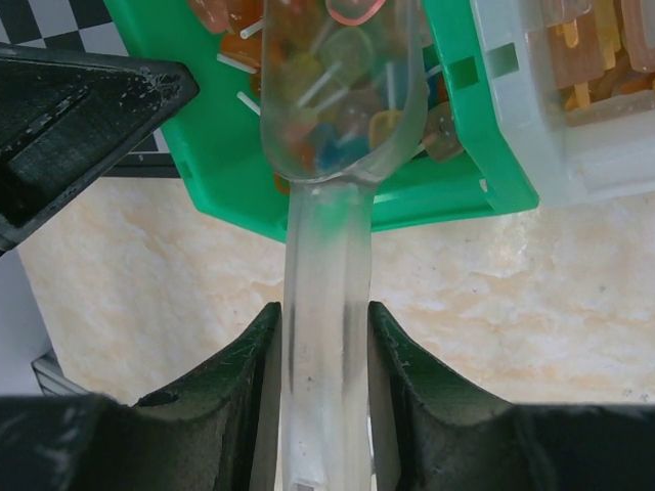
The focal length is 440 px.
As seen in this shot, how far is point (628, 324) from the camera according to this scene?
0.194m

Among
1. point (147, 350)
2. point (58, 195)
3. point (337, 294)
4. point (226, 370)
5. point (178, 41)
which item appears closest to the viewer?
point (226, 370)

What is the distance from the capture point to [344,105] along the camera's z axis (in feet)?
0.448

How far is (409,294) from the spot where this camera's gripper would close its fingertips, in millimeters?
107

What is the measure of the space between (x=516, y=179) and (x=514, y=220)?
65 millimetres

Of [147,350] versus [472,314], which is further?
[147,350]

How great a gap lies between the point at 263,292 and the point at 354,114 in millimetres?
190

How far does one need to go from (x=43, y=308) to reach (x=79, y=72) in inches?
17.20

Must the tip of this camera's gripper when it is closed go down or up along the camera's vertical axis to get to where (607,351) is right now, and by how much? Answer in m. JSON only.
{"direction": "down", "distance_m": 0.029}

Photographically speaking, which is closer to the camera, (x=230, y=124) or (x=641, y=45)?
(x=641, y=45)

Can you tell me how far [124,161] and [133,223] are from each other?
7.3cm

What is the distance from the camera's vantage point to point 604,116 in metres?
0.143

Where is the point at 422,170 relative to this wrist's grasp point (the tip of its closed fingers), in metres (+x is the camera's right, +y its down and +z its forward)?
(0.037, -0.051, 0.027)

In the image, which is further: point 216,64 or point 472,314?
point 472,314

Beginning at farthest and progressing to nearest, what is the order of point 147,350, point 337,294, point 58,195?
point 147,350
point 58,195
point 337,294

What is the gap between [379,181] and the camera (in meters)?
0.143

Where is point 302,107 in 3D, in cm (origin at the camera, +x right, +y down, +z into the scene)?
(-0.8, -4.3, 13.9)

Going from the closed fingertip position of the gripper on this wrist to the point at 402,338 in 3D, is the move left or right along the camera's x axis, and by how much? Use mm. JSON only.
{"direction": "right", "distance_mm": 18}

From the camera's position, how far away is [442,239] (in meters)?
0.222

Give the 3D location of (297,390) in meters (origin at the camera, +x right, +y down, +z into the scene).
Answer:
(-0.009, 0.042, 0.129)

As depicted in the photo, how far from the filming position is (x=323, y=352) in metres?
0.130

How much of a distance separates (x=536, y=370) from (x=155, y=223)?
27.1 cm

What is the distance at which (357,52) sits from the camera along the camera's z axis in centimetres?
13.9

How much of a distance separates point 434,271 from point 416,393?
165 millimetres

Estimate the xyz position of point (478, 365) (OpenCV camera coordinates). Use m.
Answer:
(0.084, 0.067, 0.243)

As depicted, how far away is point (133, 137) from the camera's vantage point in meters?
0.158

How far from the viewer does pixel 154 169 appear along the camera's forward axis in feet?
0.896
